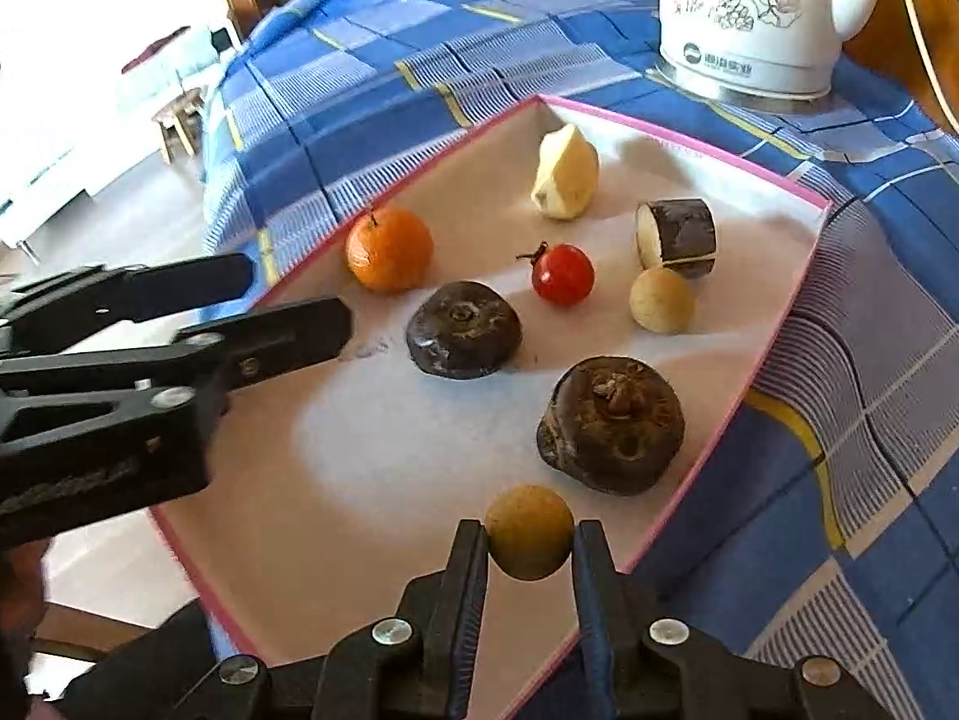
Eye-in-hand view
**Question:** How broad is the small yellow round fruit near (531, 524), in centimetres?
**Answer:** 2.0 cm.

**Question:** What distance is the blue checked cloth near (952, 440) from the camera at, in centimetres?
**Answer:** 17.3 cm.

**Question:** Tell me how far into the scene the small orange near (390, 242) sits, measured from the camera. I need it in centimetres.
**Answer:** 20.6 cm.

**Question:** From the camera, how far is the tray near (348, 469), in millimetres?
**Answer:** 188 mm.

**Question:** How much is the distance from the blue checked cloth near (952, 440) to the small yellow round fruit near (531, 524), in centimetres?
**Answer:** 20.6 cm.

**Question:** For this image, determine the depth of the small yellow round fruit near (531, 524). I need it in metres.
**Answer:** 0.112 m.

